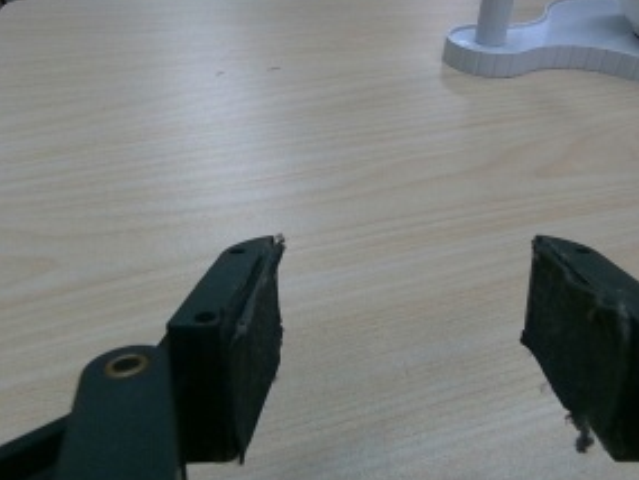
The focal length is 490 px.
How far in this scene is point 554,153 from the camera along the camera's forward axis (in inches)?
9.20

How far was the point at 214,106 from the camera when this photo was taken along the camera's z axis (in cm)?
27.2

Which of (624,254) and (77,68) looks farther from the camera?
(77,68)

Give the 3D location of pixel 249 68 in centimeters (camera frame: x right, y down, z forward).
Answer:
(-4.3, -10.8, 31.1)

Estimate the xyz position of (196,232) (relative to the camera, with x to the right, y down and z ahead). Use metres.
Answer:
(-0.047, -0.003, 0.192)

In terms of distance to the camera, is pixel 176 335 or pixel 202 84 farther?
pixel 202 84

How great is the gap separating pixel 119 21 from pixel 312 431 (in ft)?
1.173

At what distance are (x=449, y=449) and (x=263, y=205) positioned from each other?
11.9 centimetres

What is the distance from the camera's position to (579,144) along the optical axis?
0.786 feet

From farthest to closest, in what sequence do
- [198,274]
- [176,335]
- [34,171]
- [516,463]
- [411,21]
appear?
[411,21]
[34,171]
[198,274]
[516,463]
[176,335]

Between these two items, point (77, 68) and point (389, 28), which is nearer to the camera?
point (77, 68)

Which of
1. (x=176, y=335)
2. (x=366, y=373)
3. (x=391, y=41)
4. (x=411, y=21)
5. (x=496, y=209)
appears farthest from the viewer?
(x=411, y=21)

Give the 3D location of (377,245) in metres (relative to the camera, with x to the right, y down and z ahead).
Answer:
(0.023, 0.002, 0.185)

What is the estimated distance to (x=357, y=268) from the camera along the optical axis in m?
0.176

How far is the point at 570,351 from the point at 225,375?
0.192 ft

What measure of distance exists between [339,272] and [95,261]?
0.286ft

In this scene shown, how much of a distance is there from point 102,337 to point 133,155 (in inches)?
4.20

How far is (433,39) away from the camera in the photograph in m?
0.354

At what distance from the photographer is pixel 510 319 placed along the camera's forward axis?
0.510 feet

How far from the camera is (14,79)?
29.8cm

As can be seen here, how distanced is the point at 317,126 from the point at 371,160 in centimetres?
4.1

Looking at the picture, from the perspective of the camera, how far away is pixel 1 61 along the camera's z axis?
318 millimetres

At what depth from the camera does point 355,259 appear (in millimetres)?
179
